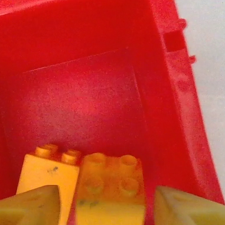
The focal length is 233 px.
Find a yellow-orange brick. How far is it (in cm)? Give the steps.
Position in the image: (111, 202)
Endpoints: (76, 203), (144, 205)
Span in pixels = sqrt((144 - 76)^2 + (205 - 203)^2) = 68 px
Real span: about 3.0 cm
Distance = focal length * real span / span in pixels = 233 * 3.0 / 68 = 10.3 cm
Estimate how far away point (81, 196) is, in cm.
10.4
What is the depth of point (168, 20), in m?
0.085
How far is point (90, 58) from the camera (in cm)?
16.1
